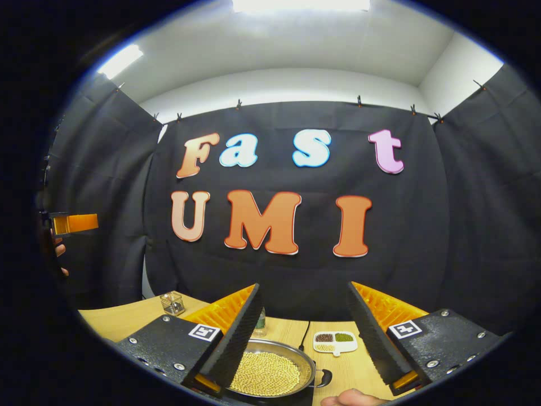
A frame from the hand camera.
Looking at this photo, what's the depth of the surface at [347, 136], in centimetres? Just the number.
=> 68.5
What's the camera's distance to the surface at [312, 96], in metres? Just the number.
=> 1.157
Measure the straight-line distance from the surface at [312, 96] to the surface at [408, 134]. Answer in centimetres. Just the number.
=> 86.3
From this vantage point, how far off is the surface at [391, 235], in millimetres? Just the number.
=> 608
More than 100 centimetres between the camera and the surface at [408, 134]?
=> No.
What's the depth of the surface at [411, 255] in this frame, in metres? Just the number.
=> 0.567
